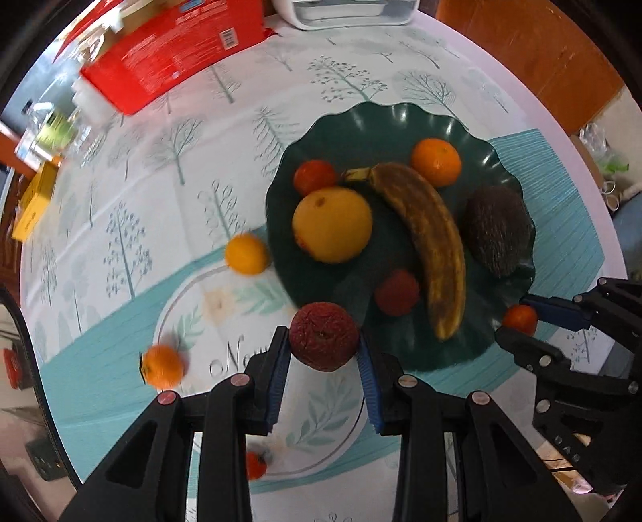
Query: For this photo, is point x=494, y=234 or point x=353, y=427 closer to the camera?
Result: point x=494, y=234
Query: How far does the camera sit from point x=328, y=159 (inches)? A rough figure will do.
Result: approx. 8 in
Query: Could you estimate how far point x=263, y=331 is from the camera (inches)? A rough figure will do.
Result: approx. 8 in
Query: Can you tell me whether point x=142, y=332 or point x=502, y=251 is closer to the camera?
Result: point x=502, y=251
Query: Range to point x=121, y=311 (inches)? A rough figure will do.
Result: approx. 8 in
